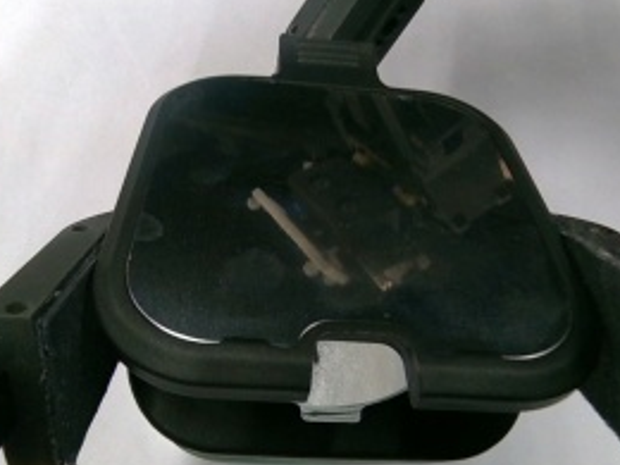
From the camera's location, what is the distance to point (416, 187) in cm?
8.9

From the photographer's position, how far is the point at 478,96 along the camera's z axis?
240 millimetres

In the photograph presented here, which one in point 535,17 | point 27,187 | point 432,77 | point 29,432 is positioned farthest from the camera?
point 535,17

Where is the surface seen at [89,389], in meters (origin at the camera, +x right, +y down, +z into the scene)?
(-0.034, 0.025, 0.078)

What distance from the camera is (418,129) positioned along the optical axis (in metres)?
0.097

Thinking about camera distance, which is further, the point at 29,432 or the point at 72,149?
the point at 72,149

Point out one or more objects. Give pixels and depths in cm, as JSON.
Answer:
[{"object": "lid", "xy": [335, 234], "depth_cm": 8.1}]

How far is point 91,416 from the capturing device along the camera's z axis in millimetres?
80

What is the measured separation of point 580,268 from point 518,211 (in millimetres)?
13

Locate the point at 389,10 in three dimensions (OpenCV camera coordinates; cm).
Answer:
(2.2, -6.1, 14.4)

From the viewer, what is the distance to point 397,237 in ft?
0.271

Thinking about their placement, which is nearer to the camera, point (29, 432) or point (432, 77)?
point (29, 432)

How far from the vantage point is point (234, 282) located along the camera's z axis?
0.074m

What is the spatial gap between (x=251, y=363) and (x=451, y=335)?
2.8 centimetres

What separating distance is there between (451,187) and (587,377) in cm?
3.6

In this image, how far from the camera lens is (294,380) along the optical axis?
0.068 metres

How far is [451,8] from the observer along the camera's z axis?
0.263 metres

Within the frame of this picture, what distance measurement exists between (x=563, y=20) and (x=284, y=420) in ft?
0.876
